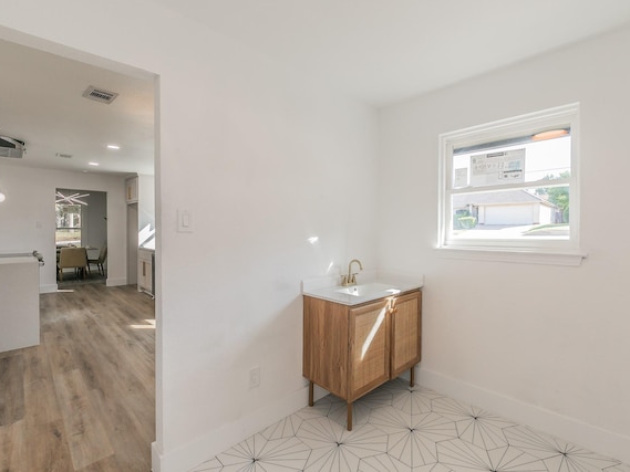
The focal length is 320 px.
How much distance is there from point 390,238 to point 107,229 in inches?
263

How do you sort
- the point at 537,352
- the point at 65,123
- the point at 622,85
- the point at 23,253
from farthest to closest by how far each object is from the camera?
the point at 23,253 > the point at 65,123 > the point at 537,352 > the point at 622,85

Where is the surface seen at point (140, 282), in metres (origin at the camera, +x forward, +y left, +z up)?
(6.80, 3.59, -0.96)

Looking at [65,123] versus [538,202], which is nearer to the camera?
[538,202]

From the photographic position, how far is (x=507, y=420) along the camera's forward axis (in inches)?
84.0

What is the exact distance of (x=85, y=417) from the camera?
2.32m

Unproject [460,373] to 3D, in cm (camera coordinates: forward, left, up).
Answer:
(244, -113, -107)

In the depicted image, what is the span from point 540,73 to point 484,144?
0.56 meters

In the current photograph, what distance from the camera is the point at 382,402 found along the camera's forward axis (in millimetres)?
2413

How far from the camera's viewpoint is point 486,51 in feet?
6.50

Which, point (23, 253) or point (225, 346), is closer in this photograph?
point (225, 346)

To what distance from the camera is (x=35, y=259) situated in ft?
13.1

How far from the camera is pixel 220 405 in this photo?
6.33 feet

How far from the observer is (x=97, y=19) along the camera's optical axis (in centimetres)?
150

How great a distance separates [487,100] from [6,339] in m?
5.28

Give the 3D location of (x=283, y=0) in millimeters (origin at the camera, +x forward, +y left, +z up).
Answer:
(1601, 150, 1171)

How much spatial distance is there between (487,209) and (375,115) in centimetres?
132

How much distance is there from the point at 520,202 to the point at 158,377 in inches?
99.9

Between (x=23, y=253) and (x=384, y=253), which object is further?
(x=23, y=253)

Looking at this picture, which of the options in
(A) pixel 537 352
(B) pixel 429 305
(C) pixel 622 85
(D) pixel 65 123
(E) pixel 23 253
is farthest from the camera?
(E) pixel 23 253

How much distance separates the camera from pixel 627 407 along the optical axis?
1726 millimetres

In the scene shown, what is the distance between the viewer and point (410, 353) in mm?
2551

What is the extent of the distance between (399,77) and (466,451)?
2.52 meters
